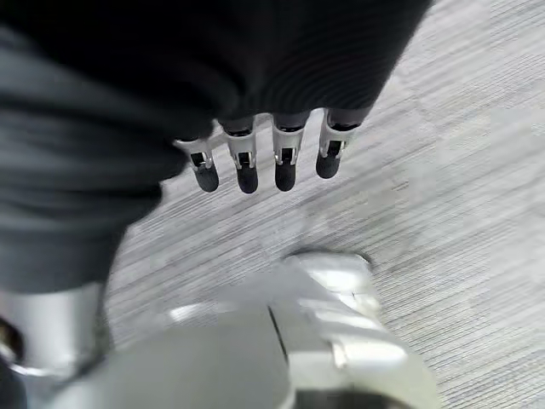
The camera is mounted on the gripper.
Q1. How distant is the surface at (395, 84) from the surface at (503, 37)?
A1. It comes to 219 millimeters.

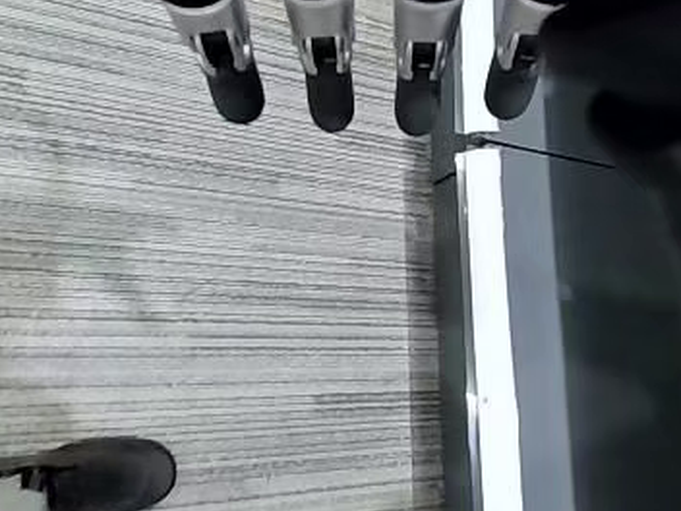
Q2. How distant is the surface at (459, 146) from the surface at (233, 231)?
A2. It comes to 248 millimeters.

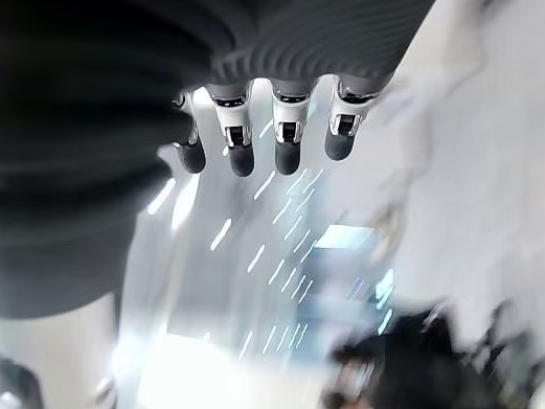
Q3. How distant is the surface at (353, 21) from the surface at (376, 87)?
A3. It comes to 39 millimeters.

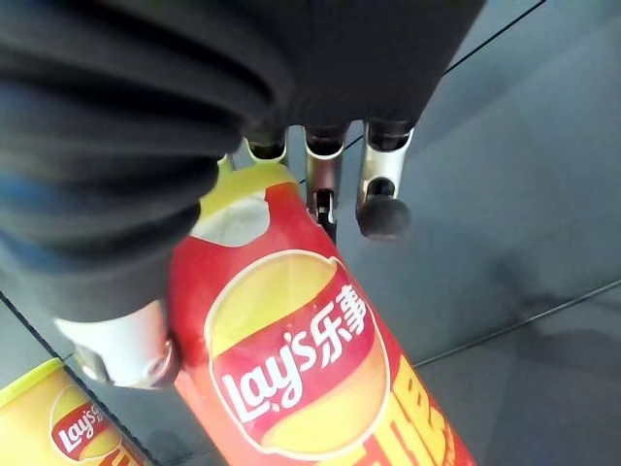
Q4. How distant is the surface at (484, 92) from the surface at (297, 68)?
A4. It comes to 222 millimeters.

